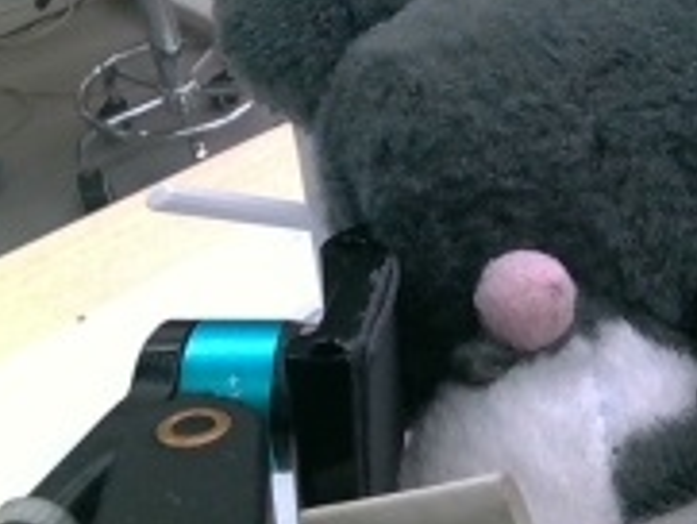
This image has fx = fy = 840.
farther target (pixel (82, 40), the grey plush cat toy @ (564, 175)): Pixel (82, 40).
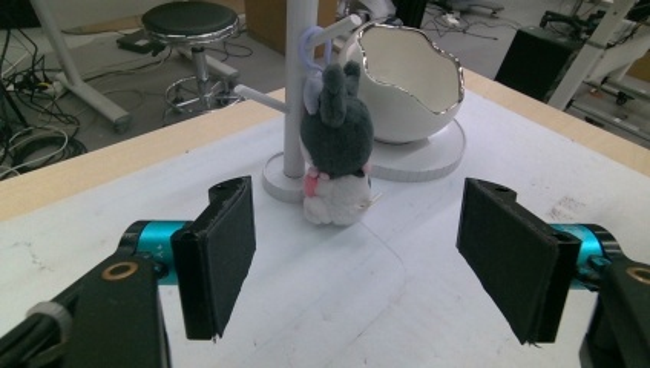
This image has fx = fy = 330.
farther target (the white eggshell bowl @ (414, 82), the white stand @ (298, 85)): The white eggshell bowl.
